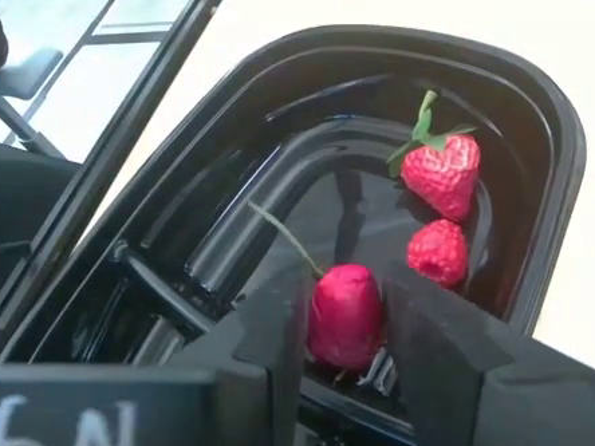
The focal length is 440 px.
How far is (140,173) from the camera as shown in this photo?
0.662 feet

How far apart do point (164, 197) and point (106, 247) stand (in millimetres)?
34

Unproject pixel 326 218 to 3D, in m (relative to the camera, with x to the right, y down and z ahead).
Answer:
(0.013, -0.002, 0.203)

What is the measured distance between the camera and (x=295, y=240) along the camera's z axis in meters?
0.198

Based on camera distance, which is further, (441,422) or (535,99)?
(535,99)

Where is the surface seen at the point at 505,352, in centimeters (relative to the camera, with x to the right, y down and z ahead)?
(3.0, 1.9, 6.2)

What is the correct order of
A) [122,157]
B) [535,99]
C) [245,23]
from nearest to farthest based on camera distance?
[535,99], [122,157], [245,23]

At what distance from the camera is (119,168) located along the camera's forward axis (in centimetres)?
28.2

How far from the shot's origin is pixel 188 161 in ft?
0.686

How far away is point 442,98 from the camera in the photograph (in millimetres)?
186

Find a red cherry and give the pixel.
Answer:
(345, 312)

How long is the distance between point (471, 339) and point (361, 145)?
157 mm

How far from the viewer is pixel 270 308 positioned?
0.080 meters

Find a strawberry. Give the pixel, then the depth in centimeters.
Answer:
(442, 173), 17.9 centimeters

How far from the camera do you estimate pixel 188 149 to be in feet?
0.680

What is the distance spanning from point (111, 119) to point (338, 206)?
0.609 feet

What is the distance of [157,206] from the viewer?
20.6cm

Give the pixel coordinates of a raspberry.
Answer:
[438, 251]

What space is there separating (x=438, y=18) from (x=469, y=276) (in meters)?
0.170

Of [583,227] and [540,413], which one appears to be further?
[583,227]
